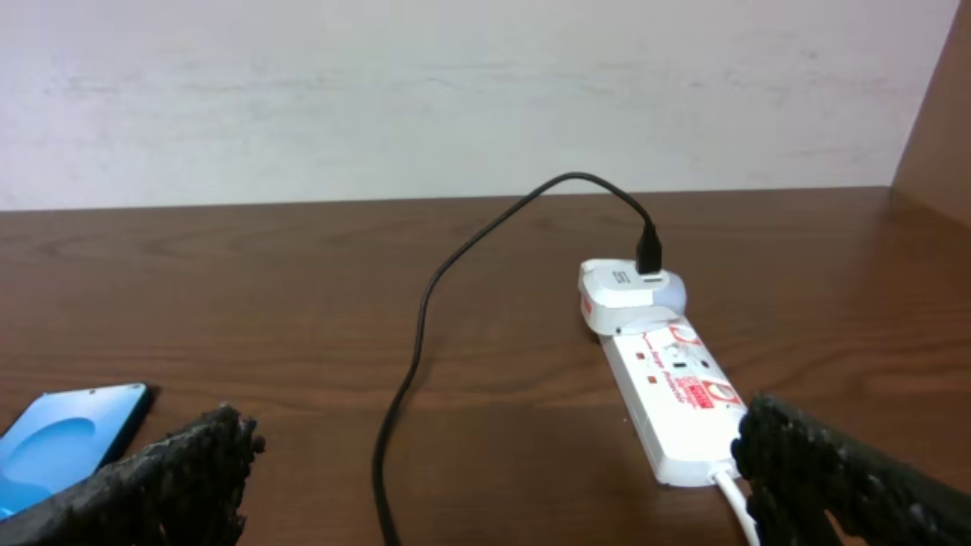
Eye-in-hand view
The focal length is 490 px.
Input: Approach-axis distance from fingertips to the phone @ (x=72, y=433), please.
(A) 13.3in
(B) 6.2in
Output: (B)
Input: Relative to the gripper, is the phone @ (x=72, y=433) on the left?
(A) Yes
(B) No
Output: (A)
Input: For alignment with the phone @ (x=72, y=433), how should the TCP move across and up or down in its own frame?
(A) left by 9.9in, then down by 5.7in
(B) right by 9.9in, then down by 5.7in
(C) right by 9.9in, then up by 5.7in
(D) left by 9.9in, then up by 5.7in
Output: (A)
